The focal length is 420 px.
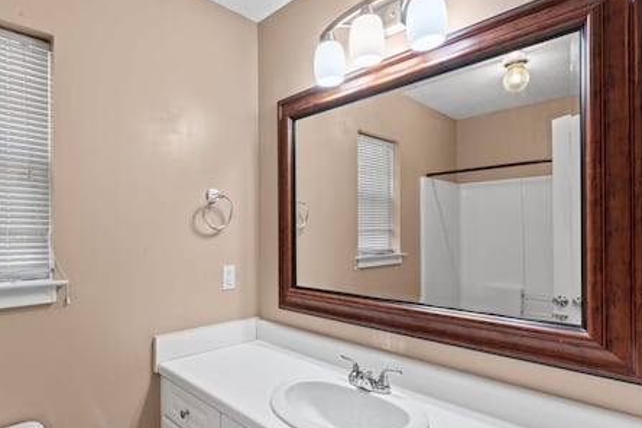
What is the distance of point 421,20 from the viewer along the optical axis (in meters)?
1.32

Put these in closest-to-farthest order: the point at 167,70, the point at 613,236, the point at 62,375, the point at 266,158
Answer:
1. the point at 613,236
2. the point at 62,375
3. the point at 167,70
4. the point at 266,158

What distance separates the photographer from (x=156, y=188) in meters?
1.62

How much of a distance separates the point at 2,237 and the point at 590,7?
5.86ft

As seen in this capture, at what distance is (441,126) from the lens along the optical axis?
4.74ft

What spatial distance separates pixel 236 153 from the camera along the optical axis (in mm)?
1928

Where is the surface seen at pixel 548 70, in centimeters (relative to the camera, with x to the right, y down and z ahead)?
(60, -39, 123)

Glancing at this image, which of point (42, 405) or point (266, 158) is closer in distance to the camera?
point (42, 405)

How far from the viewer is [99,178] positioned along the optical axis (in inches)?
56.9

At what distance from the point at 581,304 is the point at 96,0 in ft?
5.93

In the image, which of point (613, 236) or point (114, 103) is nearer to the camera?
point (613, 236)

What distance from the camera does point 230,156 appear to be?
1902 mm

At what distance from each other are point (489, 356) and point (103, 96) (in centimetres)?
155

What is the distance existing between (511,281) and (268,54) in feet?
4.65

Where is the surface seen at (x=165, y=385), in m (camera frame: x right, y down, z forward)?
(-0.61, 0.67, 1.57)

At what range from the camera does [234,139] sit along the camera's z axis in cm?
192

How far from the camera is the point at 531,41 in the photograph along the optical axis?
1.25 meters

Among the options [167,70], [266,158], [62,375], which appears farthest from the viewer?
[266,158]

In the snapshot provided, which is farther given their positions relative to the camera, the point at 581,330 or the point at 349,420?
the point at 349,420

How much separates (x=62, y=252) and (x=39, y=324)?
0.25 metres

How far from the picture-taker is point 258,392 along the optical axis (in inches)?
53.6

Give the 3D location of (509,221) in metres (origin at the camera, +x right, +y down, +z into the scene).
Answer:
(0.54, 0.02, 1.31)

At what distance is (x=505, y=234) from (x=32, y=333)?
4.98ft
